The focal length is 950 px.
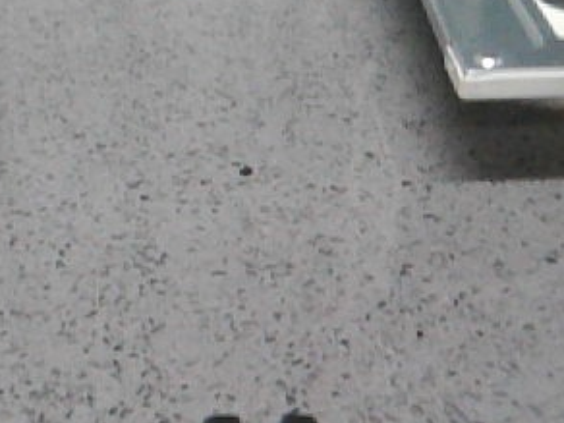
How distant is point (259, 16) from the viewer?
0.361 meters

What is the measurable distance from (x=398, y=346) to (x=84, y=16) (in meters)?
0.214

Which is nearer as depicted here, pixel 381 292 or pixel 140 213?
pixel 381 292

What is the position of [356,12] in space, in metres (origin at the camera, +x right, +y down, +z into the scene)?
(0.028, -0.076, 0.363)

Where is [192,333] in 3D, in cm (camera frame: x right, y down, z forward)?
(-2.0, 2.7, 21.0)

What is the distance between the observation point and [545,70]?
240mm

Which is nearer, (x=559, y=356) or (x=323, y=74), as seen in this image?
(x=559, y=356)

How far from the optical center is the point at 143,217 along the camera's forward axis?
0.814 feet

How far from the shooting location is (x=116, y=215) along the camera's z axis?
24.9 centimetres

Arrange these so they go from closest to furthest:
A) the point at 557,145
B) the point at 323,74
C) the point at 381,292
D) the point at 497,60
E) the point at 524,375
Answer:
1. the point at 524,375
2. the point at 381,292
3. the point at 497,60
4. the point at 557,145
5. the point at 323,74

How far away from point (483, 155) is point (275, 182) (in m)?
0.061

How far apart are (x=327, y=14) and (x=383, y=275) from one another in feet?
0.533

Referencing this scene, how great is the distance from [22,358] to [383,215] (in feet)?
0.321

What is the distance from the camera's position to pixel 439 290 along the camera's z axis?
0.222m

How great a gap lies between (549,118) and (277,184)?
89 mm

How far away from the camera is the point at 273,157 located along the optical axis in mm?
273

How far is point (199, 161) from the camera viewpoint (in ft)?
0.892

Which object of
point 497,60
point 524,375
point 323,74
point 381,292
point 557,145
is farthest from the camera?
point 323,74

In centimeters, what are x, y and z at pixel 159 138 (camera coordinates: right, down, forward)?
(-3.7, -2.2, 28.4)

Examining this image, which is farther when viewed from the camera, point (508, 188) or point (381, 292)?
point (508, 188)

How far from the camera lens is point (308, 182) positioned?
261mm

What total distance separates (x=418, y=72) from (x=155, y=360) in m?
0.158

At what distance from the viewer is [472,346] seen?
20.6 centimetres
